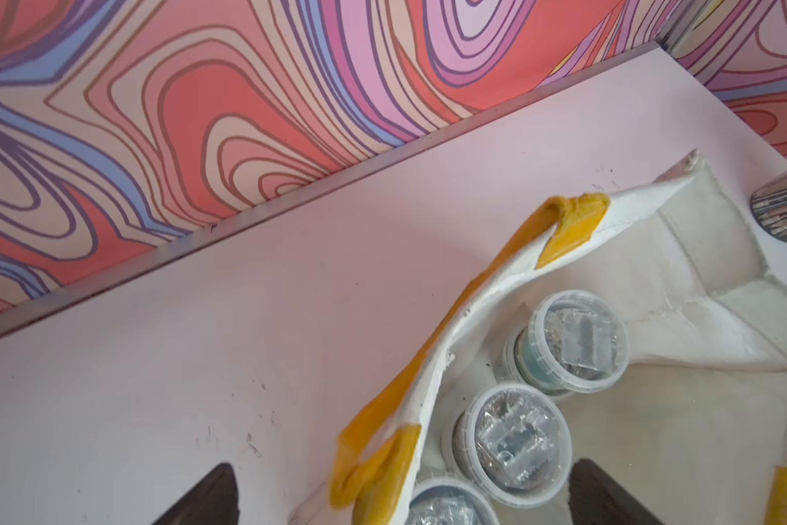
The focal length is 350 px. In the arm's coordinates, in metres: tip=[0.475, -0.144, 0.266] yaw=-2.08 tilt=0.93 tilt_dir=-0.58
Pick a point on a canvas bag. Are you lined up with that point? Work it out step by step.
Canvas bag: pixel (720, 407)
Spot straight below the gripper: (389, 479)
Error right in the picture ≈ 0.219 m
Error up in the picture ≈ 0.035 m
Picture right, in the arm's axes = (cos(yaw), sin(yaw)) = (cos(-2.08), sin(-2.08)) = (-0.487, -0.873)
Picture up, in the arm's axes = (-sin(yaw), cos(yaw)) = (0.873, -0.487)
Move = error right × picture right + error up × picture up = 0.219 × (-0.487, -0.873) + 0.035 × (0.873, -0.487) = (-0.076, -0.208) m
New position = tip + move = (0.475, -0.144) + (-0.076, -0.208) = (0.399, -0.352) m
Length of the move = √((-0.076)² + (-0.208)²) = 0.221 m
Lined up (within 0.02 m)? 0.221 ≥ 0.02, so no
